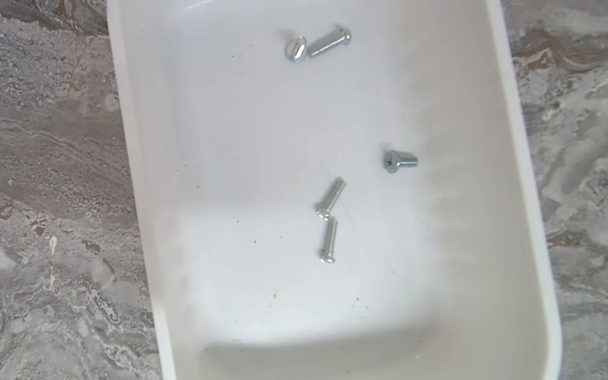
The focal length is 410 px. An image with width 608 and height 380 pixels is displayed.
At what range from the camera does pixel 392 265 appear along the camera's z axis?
244 mm

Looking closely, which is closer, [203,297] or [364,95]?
[203,297]

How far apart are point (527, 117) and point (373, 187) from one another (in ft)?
0.300

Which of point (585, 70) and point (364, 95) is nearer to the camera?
point (364, 95)

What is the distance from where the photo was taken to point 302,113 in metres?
0.239

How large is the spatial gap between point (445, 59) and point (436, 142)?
3.9 cm

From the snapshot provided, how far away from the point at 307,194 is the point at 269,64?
0.236 feet

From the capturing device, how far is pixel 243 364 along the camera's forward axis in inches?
8.84

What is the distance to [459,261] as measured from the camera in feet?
0.774

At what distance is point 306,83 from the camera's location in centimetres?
24.0

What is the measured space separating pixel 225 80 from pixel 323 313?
0.134m

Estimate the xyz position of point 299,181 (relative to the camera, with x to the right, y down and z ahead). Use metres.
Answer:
(-0.005, -0.004, 0.237)

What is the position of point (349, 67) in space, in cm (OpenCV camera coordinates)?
(2.2, -6.3, 24.5)

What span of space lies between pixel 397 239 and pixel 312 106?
83 millimetres

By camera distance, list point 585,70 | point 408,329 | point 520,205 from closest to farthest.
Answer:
point 520,205, point 408,329, point 585,70

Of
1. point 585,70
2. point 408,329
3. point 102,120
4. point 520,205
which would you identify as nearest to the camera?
point 520,205

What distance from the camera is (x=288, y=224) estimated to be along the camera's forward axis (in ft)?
0.768

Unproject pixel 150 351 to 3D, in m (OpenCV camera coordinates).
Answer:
(-0.087, 0.087, 0.217)

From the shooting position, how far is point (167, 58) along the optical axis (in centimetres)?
22.5

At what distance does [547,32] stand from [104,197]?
0.856 ft

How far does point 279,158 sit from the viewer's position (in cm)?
23.5

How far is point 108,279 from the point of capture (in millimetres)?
214

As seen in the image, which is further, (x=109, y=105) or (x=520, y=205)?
(x=109, y=105)
